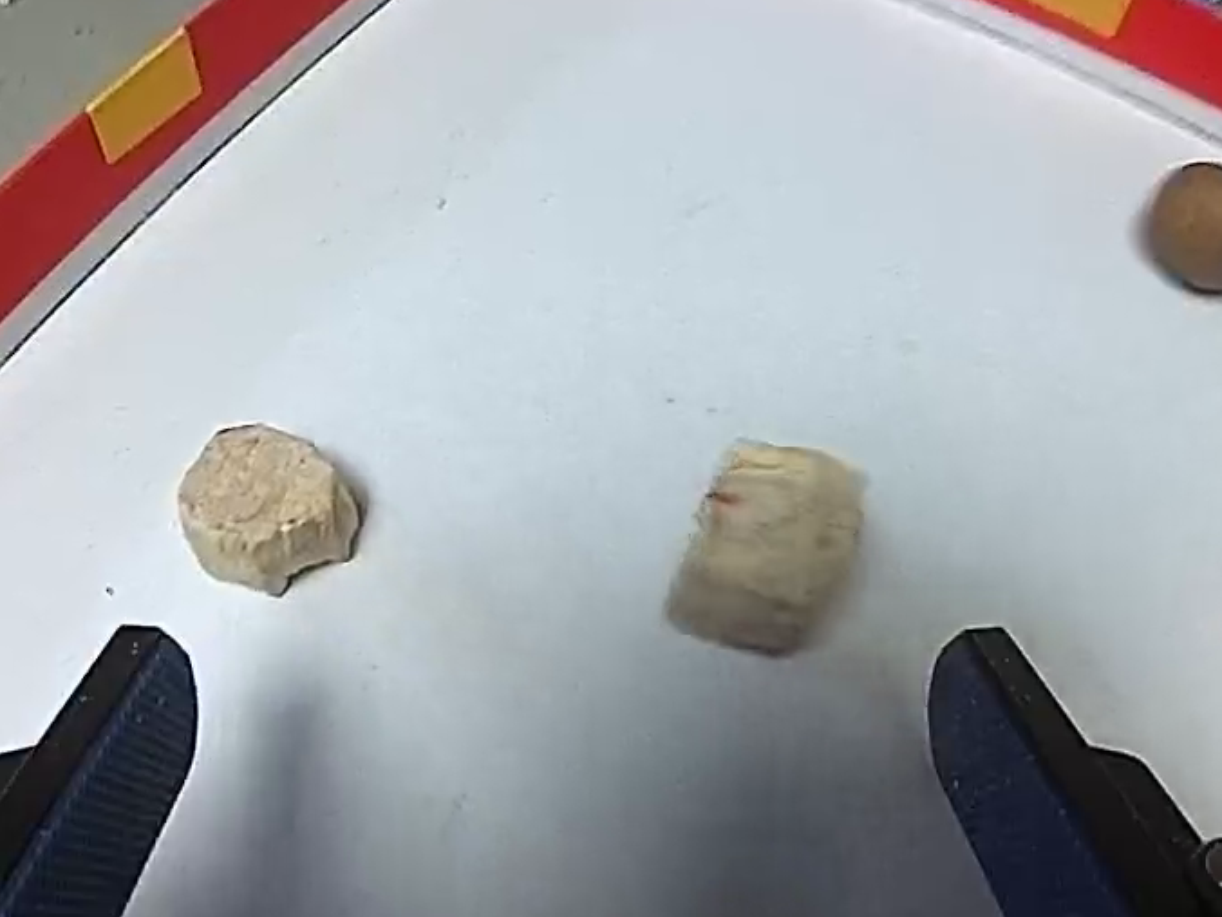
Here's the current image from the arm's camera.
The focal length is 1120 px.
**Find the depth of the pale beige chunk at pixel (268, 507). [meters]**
approx. 0.141 m

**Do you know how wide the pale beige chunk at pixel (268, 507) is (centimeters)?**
approx. 2.2 cm

